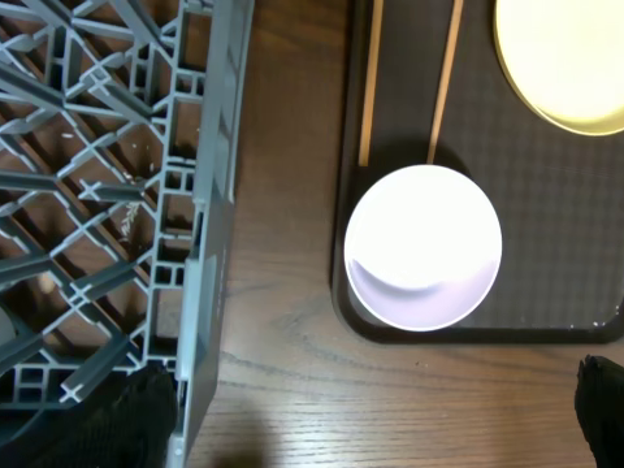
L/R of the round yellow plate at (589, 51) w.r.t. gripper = Right.
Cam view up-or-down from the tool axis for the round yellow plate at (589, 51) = Up.
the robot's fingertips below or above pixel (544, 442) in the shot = Above.
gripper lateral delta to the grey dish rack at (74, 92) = 7.5 inches to the left.
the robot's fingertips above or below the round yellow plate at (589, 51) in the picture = Below.
